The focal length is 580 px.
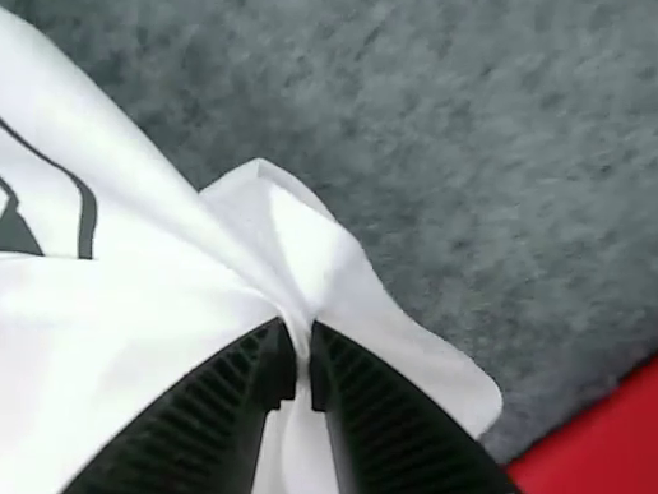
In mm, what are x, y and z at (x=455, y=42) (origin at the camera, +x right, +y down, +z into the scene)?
(32, -52, 148)

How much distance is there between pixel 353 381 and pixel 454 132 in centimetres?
7.6

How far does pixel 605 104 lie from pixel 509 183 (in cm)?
3.1

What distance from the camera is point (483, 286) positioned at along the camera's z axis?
0.172 metres

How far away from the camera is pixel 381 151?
0.158 metres

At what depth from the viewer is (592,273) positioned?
170mm

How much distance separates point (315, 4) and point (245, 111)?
32mm

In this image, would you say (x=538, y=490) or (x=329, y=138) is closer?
(x=329, y=138)

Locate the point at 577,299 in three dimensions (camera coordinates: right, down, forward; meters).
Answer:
(0.074, 0.016, 0.173)

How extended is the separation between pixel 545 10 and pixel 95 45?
11.2 centimetres

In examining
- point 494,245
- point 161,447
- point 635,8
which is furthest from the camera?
point 494,245

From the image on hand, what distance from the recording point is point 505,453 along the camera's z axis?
0.195 m

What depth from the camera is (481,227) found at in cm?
16.6

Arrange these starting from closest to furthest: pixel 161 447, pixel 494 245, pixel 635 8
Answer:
1. pixel 161 447
2. pixel 635 8
3. pixel 494 245

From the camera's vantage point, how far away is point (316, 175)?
0.526ft

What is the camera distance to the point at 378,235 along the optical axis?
0.167 m

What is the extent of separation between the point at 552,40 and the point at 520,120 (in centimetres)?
2.1

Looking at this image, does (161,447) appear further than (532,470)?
No

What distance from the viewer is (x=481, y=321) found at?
17.6 cm

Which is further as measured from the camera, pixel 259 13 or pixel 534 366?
pixel 534 366

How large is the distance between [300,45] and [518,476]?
15.0 centimetres

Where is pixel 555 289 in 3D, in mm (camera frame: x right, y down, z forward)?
(67, 13, 172)

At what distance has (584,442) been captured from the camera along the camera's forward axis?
18.1cm
